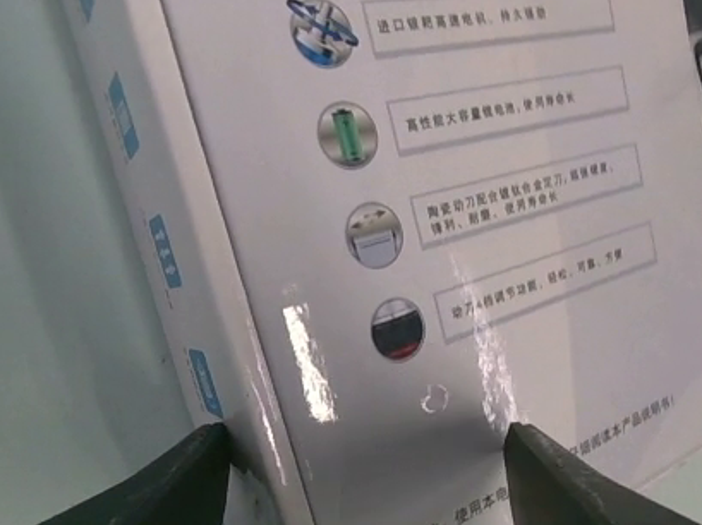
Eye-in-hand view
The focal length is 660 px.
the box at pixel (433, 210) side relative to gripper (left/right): right
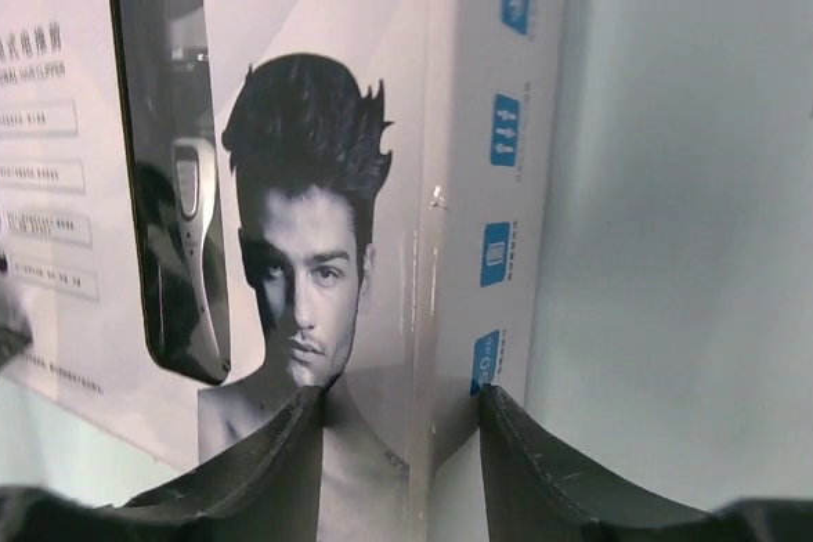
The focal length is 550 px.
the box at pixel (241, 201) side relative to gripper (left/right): left
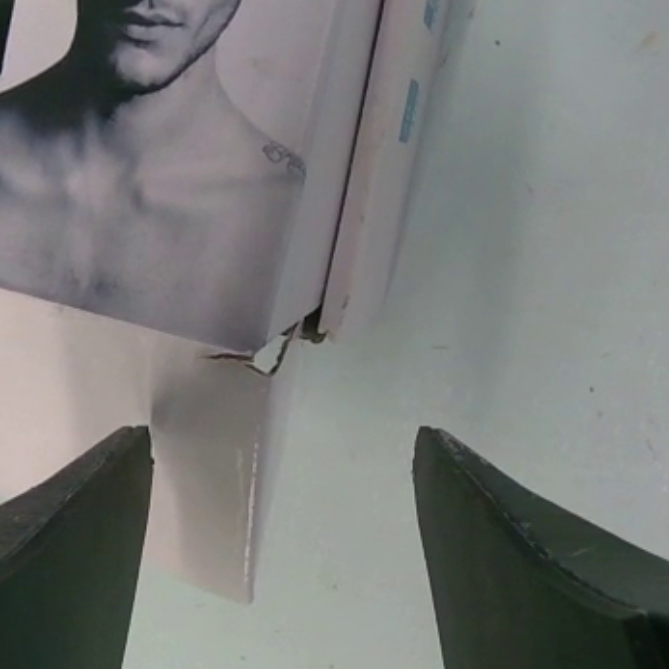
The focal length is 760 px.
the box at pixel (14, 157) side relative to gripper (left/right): left
